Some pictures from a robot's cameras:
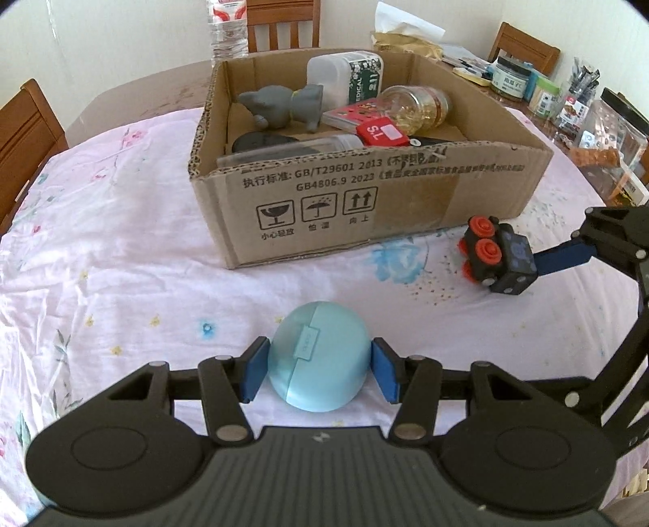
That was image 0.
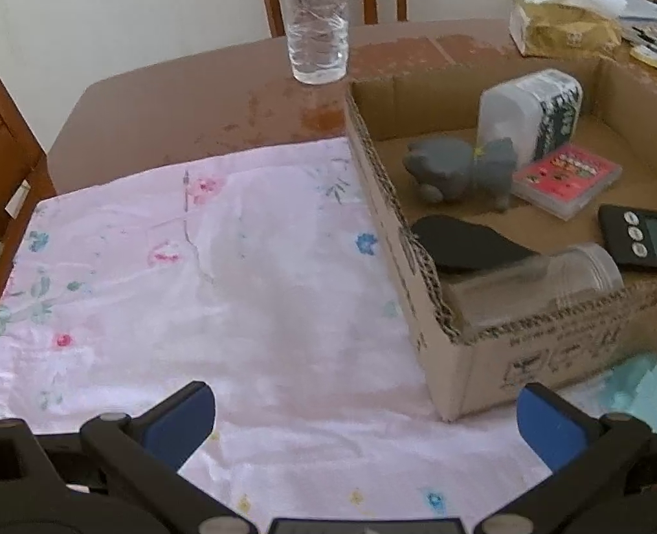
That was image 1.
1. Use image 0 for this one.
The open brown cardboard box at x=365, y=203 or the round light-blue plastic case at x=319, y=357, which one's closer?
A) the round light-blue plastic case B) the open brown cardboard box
A
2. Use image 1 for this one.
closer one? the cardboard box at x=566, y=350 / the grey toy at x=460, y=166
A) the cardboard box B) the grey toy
A
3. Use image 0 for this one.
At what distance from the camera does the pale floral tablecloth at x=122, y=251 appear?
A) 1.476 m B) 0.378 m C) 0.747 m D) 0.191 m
D
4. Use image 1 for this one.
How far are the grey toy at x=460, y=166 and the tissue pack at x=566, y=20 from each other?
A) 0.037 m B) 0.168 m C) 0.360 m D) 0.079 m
C
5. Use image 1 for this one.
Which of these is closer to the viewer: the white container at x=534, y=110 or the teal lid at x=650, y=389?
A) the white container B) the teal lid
B
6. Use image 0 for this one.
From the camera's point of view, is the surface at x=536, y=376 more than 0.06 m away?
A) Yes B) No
A
